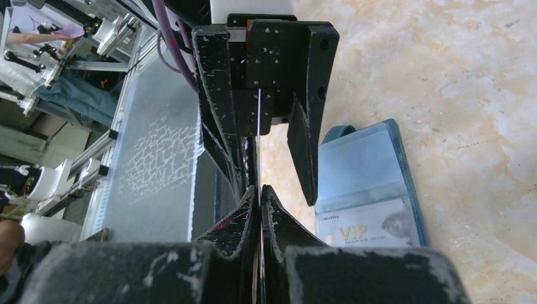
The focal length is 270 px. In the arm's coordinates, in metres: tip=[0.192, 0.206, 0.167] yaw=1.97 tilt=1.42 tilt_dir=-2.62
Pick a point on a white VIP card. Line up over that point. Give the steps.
White VIP card: at (375, 225)
Where the gripper would land: (360, 237)
Error right in the picture ≈ 0.016 m
Error up in the picture ≈ 0.009 m
Picture right, in the arm's axes = (cos(yaw), sin(yaw)) = (cos(1.97), sin(1.97)) = (-0.389, 0.921)
Picture up, in the arm's axes = (-sin(yaw), cos(yaw)) = (-0.921, -0.389)
Move = error right × picture right + error up × picture up = 0.016 × (-0.389, 0.921) + 0.009 × (-0.921, -0.389) = (-0.015, 0.011) m
Goal = tip + move = (0.192, 0.206) + (-0.015, 0.011) = (0.177, 0.217) m
Distance to move = √((-0.015)² + 0.011²) = 0.019 m
Already lined up (within 0.02 m)? 0.019 < 0.02, so yes
